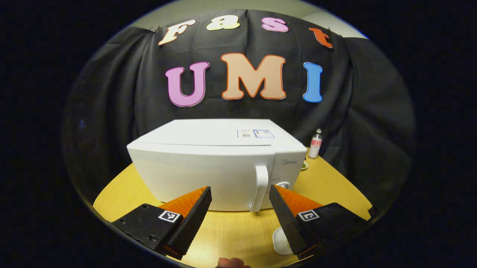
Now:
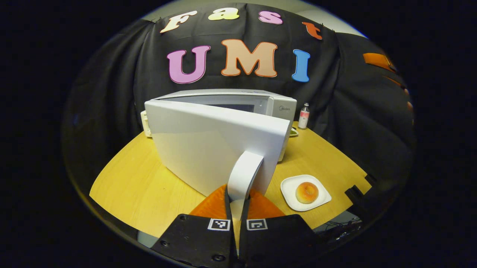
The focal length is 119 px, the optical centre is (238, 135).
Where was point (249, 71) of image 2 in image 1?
[254, 93]
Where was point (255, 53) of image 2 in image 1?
[260, 70]
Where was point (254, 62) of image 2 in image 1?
[259, 81]
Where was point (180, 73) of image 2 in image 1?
[180, 94]
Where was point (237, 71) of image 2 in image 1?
[240, 94]
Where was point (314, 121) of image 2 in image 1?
[326, 145]
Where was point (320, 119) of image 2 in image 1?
[333, 142]
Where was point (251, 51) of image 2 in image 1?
[255, 68]
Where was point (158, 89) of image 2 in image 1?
[159, 111]
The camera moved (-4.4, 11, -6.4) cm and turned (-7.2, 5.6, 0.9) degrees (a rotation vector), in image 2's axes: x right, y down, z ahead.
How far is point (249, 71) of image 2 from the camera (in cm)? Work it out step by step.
In image 1: (254, 93)
Lens distortion: too large to triangulate
Depth ≈ 62.7 cm
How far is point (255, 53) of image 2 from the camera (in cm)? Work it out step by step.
In image 1: (260, 70)
Lens distortion: too large to triangulate
Depth ≈ 56.3 cm
